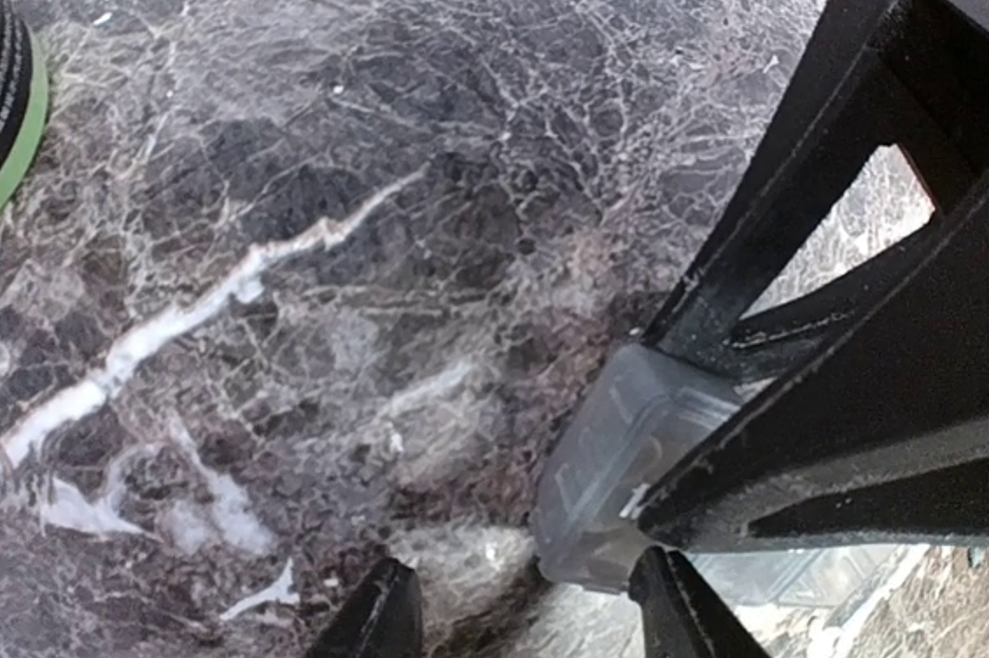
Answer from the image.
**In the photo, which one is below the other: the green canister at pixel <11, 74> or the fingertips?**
The fingertips

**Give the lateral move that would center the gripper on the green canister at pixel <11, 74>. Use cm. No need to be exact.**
Left 8 cm

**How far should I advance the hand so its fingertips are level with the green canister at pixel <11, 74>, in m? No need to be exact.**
~0.01 m

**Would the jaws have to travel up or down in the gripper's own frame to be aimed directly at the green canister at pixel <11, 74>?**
Up

